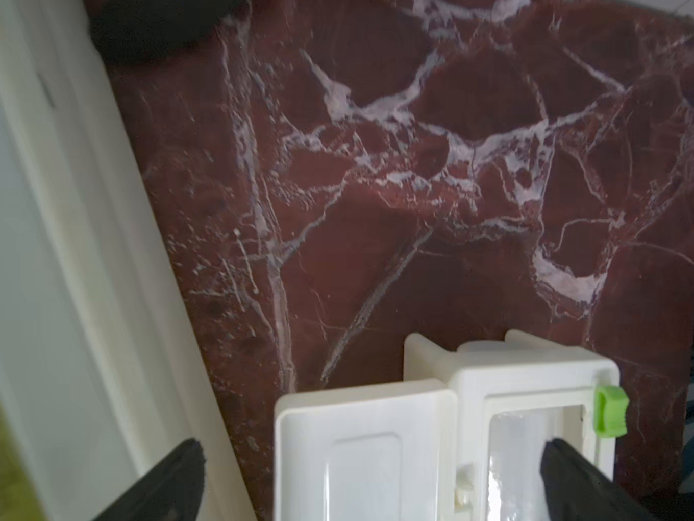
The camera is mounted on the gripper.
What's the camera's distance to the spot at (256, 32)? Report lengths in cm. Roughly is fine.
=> About 20 cm from the camera.
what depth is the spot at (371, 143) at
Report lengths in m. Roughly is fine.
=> It's roughly 0.22 m from the lens.
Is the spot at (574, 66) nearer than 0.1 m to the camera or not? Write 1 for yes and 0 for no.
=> 0
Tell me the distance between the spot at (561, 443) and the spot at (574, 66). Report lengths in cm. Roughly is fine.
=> I'd say 25 cm.
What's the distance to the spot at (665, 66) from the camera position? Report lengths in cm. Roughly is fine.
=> The camera is 25 cm from the spot at (665, 66).
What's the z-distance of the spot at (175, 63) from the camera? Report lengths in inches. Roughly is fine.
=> Roughly 8 in from the viewpoint.
